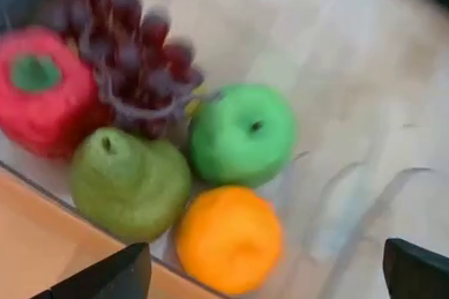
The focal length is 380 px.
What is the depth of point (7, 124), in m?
0.20
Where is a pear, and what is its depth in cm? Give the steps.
Location: (132, 186)
Endpoints: (77, 148), (180, 212)
Apparent span = √((180 − 77)² + (212 − 148)²) = 121 px
Actual span ≈ 7.1 cm
Distance from the camera = focal length × actual span / apparent span = 380 × 7.1 / 121 = 22.3 cm
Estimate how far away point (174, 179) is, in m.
0.23
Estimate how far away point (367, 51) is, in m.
0.39
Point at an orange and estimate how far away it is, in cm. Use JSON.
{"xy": [227, 240], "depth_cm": 22.1}
